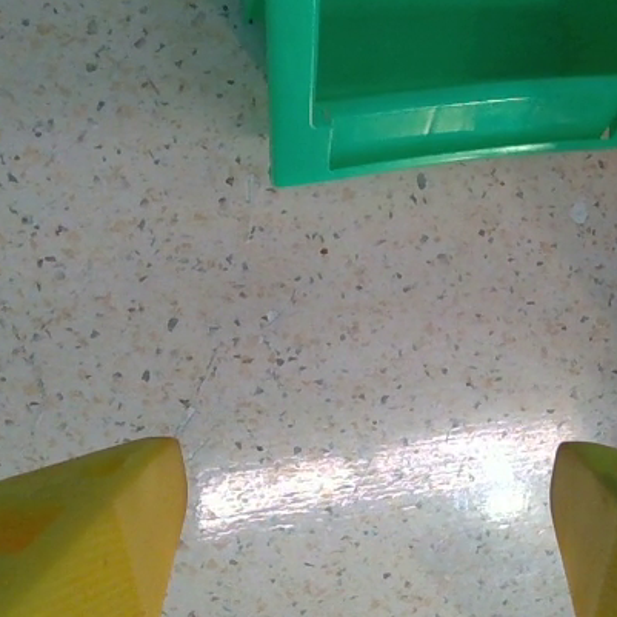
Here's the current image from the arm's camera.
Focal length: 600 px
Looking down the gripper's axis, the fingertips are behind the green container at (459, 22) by 14.7 centimeters.
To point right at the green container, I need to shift 3.0 centimeters right and 5.1 centimeters up.
